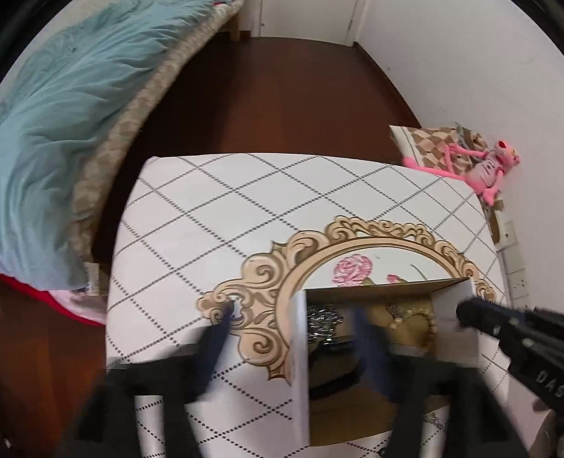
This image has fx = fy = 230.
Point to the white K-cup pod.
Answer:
not in view
Locate a pink plush toy with one point.
Answer:
477,166
What distance is the point at 206,136 from the camera at in millimetres?
Answer:
902
Which is the more faraway one, the point at 217,431 or the point at 304,94?
Answer:
point at 304,94
At which pixel can you see the table, and how far away, in millimetres?
Answer:
222,200, 260 mm
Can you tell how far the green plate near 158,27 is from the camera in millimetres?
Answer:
not in the image
I'm wondering how far the point at 203,263 is from the open cardboard box near 300,350. Use millimetres.
Answer:
137
